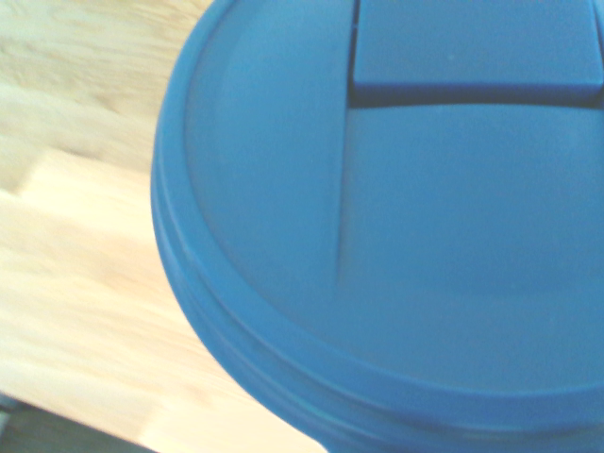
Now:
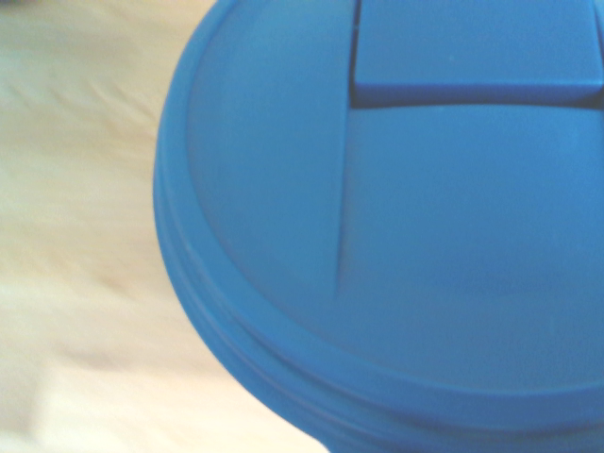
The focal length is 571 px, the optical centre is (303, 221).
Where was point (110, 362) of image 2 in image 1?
[93, 162]
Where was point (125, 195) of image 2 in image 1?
[132, 39]
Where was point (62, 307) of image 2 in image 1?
[66, 116]
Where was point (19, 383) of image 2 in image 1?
[23, 166]
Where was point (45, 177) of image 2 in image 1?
[74, 18]
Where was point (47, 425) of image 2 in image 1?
[37, 198]
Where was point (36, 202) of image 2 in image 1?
[63, 36]
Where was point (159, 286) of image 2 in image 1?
[142, 112]
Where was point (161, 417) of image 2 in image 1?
[122, 207]
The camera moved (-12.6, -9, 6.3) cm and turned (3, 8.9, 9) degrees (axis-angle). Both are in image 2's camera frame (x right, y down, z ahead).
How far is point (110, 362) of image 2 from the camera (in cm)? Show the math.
Match in image 1: (93, 162)
Lens distortion: small
With the camera's turn undone = (93, 162) rotated by (-3, -8.9, -9) degrees = (-19, 232)
Disparity in y = 232 - 362 = -130 px
Pixels from centre = 232 - 221 = 11 px
Depth = (focal length * move down - pixels from centre * move ahead) / disparity = (571 * (-9) - 11 * 6.3) / (-130) = (-5139 - 69.3) / (-130) = -5208.3 / (-130) = 40.1 cm
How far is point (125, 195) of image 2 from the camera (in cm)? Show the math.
Match in image 1: (132, 39)
Lens distortion: small
With the camera's turn undone = (132, 39) rotated by (-3, -8.9, -9) degrees = (7, 98)
Disparity in x = 7 - 125 = -118 px
Pixels from centre = 7 - 303 = -296 px
Depth = (focal length * move right - pixels from centre * move ahead) / disparity = (571 * (-12.6) - (-296) * 6.3) / (-118) = (-7194.6 - (-1864.8)) / (-118) = -5329.8 / (-118) = 45.2 cm
